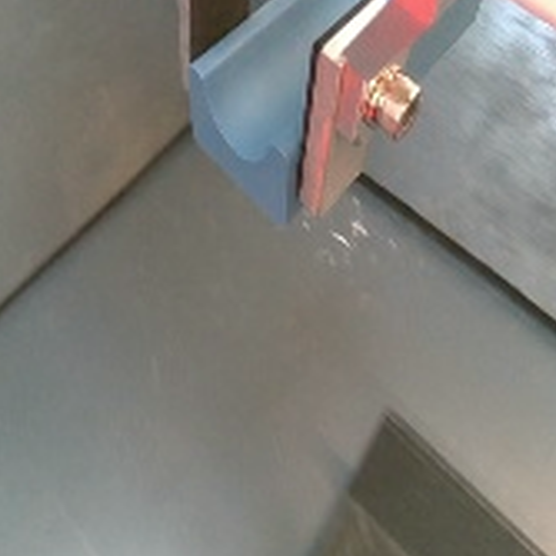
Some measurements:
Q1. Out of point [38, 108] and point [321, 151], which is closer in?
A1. Point [321, 151]

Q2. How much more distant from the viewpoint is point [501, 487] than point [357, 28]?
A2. 18.6cm

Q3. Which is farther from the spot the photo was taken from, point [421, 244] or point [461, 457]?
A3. Point [421, 244]

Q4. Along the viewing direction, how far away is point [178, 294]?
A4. 32.8cm

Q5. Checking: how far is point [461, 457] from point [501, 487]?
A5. 2.2cm

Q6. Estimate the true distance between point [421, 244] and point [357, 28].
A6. 26.6cm

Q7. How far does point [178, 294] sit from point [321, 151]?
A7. 22.2cm

